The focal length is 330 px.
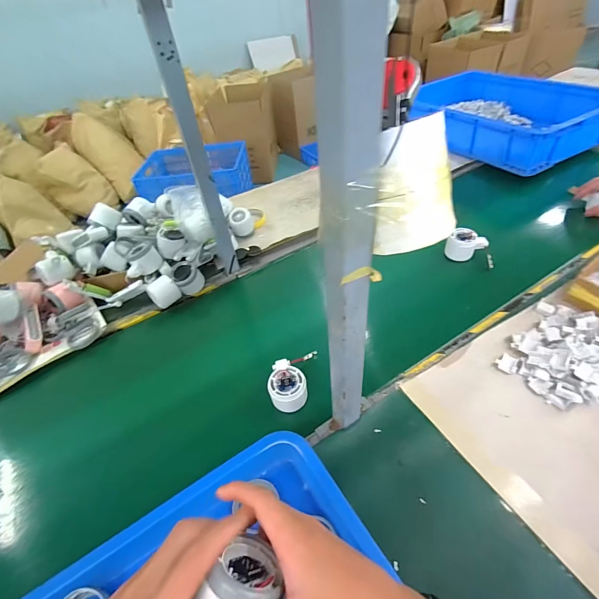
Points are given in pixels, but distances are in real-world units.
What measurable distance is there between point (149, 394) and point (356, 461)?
1.715ft

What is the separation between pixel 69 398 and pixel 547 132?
1.305 meters

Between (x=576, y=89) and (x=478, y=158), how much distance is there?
574 mm

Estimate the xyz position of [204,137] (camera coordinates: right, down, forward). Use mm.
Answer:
(-731, -1251, 2578)

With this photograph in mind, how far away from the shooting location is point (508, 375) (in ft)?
1.734

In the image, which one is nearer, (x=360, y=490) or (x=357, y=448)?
(x=360, y=490)

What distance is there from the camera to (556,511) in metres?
0.403

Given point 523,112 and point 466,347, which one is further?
point 523,112

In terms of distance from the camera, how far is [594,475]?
0.429 metres

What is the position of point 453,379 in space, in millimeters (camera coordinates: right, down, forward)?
(244, 128, 529)

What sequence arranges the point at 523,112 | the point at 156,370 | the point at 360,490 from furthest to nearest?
the point at 523,112 → the point at 156,370 → the point at 360,490

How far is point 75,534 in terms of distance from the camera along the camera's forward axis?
2.438 feet

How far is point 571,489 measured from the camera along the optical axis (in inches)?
16.51

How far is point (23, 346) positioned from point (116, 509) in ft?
1.471

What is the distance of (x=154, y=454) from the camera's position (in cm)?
80.3

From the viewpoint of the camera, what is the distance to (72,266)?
2.404ft

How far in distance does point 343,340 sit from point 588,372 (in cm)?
40.8

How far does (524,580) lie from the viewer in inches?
14.29

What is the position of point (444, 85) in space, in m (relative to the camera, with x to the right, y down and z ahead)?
(0.621, -0.916, 1.428)

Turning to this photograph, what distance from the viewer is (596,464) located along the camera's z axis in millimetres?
435

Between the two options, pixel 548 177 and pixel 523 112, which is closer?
pixel 548 177

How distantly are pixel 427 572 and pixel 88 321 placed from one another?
698 millimetres

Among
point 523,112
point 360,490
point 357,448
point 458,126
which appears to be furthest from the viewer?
point 523,112
